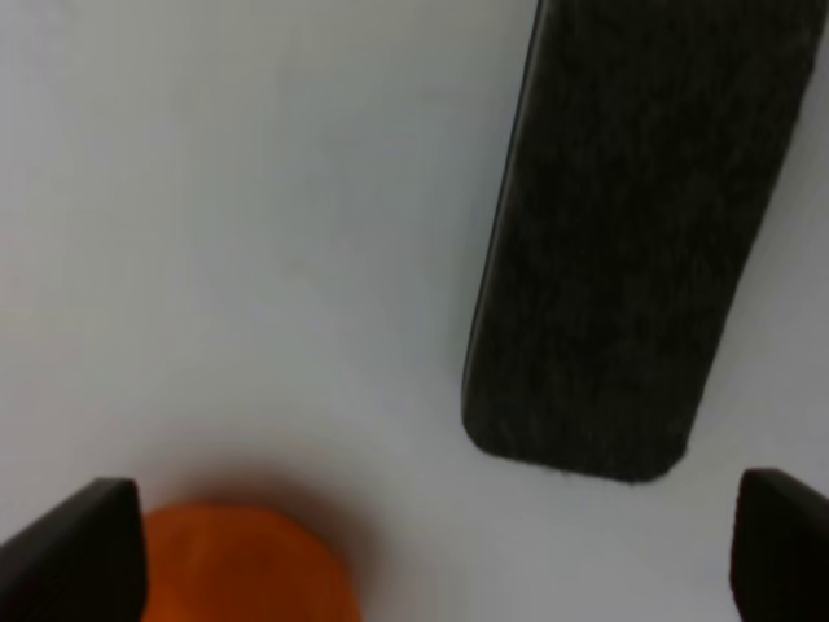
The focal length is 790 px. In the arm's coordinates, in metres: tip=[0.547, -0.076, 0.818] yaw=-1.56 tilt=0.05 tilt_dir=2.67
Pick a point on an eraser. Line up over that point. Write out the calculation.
Eraser: pixel (636, 232)
Where the gripper would land: (425, 291)
Gap right in the image ≈ 0.044 m
Gap up in the image ≈ 0.023 m
Image right, in the arm's axes = (cos(yaw), sin(yaw)) = (cos(-1.56), sin(-1.56)) = (0.011, -1.000)
Image up, in the arm's axes = (-sin(yaw), cos(yaw)) = (1.000, 0.011)
Move = gap right · image right + gap up · image up = 0.044 · (0.011, -1.000) + 0.023 · (1.000, 0.011) = (0.023, -0.044) m
New position = tip + move = (0.547, -0.076) + (0.023, -0.044) = (0.570, -0.120) m
Distance to move = √(0.023² + (-0.044)²) = 0.050 m
Already lined up (within 0.02 m)? 0.050 ≥ 0.02, so no
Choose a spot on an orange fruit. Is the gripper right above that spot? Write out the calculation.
Orange fruit: pixel (240, 569)
Where the gripper would land: (425, 291)
Gap right in the image ≈ -0.041 m
Gap up in the image ≈ -0.052 m
Image right, in the arm's axes = (cos(yaw), sin(yaw)) = (cos(-1.56), sin(-1.56)) = (0.011, -1.000)
Image up, in the arm's axes = (-sin(yaw), cos(yaw)) = (1.000, 0.011)
Move = gap right · image right + gap up · image up = -0.041 · (0.011, -1.000) + (-0.052) · (1.000, 0.011) = (-0.052, 0.040) m
New position = tip + move = (0.547, -0.076) + (-0.052, 0.040) = (0.495, -0.036) m
Distance to move = √((-0.052)² + 0.040²) = 0.066 m
Lined up (within 0.02 m)? 0.066 ≥ 0.02, so no
